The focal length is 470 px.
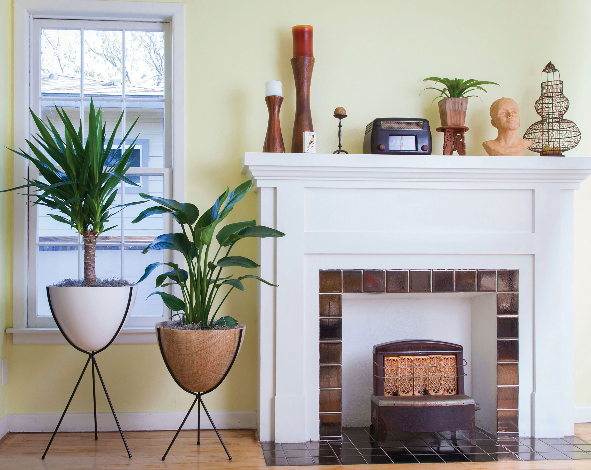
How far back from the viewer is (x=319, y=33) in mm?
2811

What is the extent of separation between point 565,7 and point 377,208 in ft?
5.98

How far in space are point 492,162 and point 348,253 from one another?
91 centimetres

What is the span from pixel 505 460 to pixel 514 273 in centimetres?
96

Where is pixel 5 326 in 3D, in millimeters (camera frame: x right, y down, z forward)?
(-1615, 511, 2619)

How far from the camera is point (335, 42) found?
9.25 feet

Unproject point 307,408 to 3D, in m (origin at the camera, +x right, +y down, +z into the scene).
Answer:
(0.06, 0.92, 2.49)

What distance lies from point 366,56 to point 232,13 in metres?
0.83

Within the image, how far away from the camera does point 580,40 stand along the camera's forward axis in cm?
296

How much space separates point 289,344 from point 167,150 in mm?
1339

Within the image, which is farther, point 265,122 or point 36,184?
point 265,122

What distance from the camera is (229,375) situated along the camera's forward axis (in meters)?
2.74

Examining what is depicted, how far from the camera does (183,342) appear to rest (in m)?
2.15

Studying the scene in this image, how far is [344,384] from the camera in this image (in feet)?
9.05

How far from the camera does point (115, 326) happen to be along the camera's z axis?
2299mm

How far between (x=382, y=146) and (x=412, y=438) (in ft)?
5.22

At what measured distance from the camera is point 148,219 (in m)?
2.79

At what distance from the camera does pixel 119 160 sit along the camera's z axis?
260 centimetres

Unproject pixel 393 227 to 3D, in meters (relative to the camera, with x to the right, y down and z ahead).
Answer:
(0.54, -0.04, 2.57)

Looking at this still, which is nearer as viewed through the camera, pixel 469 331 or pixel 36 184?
pixel 36 184
